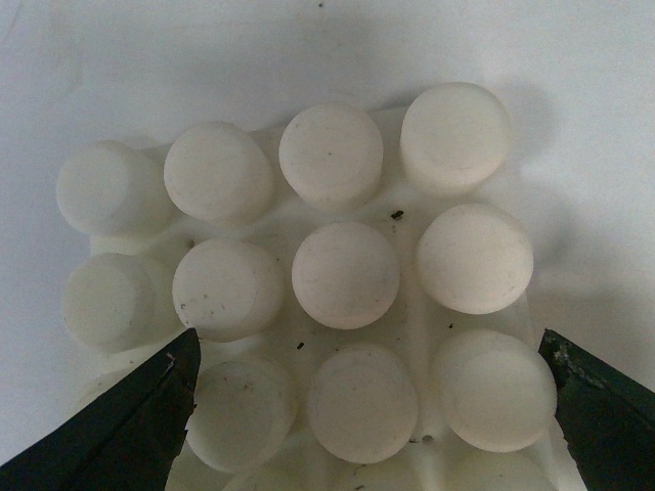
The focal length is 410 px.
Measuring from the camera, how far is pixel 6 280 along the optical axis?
0.132 metres

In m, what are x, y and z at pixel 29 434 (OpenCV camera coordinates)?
(-0.093, 0.057, 0.126)

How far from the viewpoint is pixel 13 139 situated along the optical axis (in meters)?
0.137

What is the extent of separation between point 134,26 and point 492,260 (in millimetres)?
135

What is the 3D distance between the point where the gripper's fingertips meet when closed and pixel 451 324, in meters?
0.025

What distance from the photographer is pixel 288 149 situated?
99mm

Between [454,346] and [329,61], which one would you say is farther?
[329,61]

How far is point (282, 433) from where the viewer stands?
9.5cm

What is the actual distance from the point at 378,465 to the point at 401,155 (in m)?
0.078

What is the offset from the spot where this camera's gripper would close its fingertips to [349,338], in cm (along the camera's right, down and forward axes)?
(-0.2, 0.1, 0.8)

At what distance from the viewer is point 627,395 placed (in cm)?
7.5

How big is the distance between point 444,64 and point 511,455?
10.7 cm

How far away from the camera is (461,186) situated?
99 mm

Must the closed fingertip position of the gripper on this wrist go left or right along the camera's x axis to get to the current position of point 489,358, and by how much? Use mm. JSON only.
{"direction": "right", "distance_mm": 27}

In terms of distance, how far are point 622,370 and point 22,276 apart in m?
0.181

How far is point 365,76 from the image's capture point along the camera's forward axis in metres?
0.124

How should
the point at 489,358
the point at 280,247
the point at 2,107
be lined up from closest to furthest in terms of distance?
the point at 489,358 → the point at 280,247 → the point at 2,107

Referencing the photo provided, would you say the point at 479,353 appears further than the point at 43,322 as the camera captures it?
No

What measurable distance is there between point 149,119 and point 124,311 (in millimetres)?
65

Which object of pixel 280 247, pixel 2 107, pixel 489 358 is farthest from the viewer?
pixel 2 107

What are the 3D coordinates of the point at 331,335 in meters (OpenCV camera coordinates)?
(0.001, 0.023, 0.109)

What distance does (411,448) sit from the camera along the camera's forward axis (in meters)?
0.103

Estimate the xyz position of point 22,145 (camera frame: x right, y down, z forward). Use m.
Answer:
(-0.103, -0.035, 0.136)

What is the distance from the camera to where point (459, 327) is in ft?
0.344

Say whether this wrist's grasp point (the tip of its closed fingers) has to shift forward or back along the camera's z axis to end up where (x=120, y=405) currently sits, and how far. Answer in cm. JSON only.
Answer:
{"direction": "back", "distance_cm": 2.9}
